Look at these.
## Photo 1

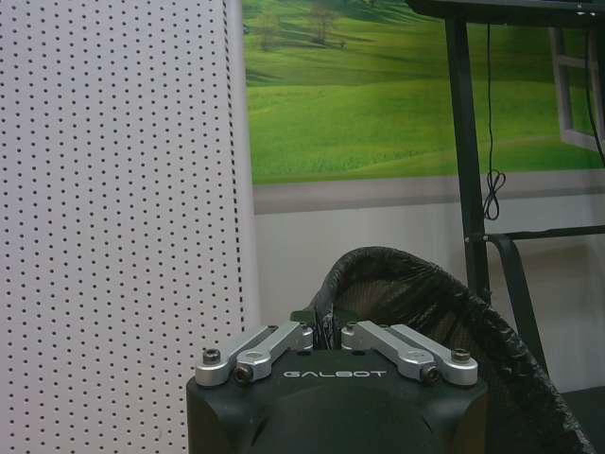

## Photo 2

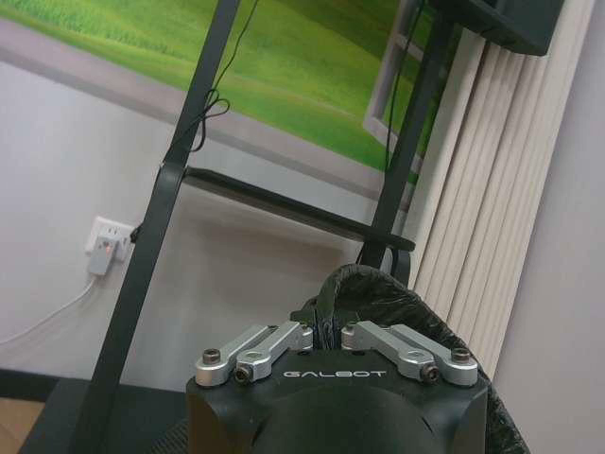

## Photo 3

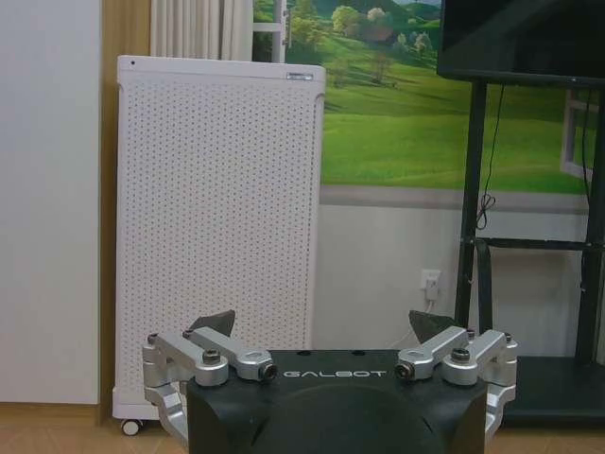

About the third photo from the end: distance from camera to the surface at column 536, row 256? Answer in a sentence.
It's about 1184 mm away.

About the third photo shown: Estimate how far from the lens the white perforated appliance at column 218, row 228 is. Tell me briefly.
Around 1021 mm.

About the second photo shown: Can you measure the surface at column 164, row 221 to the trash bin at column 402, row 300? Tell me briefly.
Close to 463 mm.

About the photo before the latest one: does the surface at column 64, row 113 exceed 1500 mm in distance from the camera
nope

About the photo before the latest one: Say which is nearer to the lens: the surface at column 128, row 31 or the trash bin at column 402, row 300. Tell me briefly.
The trash bin at column 402, row 300, I think.

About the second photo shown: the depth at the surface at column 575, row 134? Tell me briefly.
Roughly 1067 mm from the viewpoint.

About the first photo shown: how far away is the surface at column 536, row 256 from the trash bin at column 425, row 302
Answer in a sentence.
That's roughly 1069 mm.

